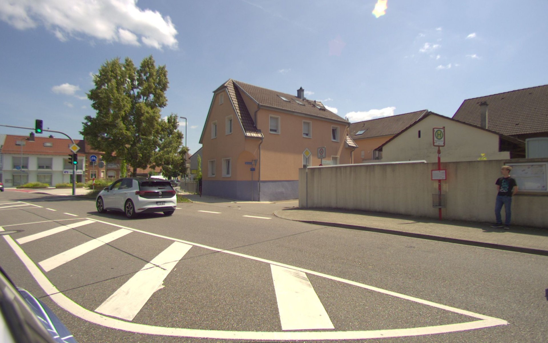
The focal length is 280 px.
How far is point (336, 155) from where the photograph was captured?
87.5ft

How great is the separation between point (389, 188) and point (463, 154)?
28.8 ft

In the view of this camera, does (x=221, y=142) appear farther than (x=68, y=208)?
Yes

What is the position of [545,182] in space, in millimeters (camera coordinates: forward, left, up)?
(7838, -7601, -326)

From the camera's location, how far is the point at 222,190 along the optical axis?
2304 centimetres

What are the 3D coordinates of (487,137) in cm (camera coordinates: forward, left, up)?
(1576, -1205, 176)

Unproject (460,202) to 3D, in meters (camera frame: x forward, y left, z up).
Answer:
(9.29, -6.21, -1.03)

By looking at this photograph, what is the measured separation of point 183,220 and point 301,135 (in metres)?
15.3

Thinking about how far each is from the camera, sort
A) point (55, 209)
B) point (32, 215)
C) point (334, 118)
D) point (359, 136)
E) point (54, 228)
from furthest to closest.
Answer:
point (359, 136)
point (334, 118)
point (55, 209)
point (32, 215)
point (54, 228)

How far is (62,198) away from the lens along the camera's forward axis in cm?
2210

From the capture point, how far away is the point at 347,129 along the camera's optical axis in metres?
27.6

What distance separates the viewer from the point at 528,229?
8.00m

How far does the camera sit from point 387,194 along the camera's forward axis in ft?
36.7

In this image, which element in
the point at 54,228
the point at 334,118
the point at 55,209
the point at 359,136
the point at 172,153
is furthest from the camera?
the point at 359,136

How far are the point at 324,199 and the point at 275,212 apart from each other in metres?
2.53

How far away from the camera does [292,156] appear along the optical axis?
76.7ft

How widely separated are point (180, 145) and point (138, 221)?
13670mm

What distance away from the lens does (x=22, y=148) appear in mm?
48315

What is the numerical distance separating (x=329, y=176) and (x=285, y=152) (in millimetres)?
9894

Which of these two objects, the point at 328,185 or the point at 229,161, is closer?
the point at 328,185

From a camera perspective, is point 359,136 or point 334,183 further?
point 359,136

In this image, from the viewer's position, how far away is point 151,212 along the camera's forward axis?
9.95m

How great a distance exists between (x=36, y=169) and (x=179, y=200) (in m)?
57.3
